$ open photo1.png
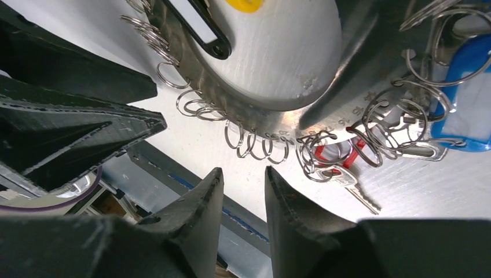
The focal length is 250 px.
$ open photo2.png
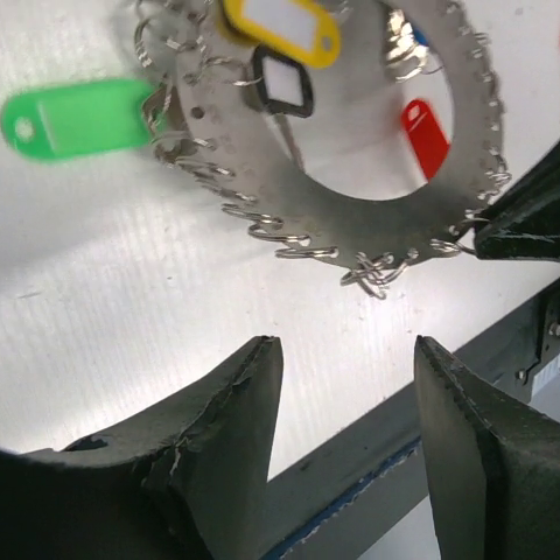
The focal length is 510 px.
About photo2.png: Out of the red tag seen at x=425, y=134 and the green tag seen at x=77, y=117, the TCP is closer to the green tag.
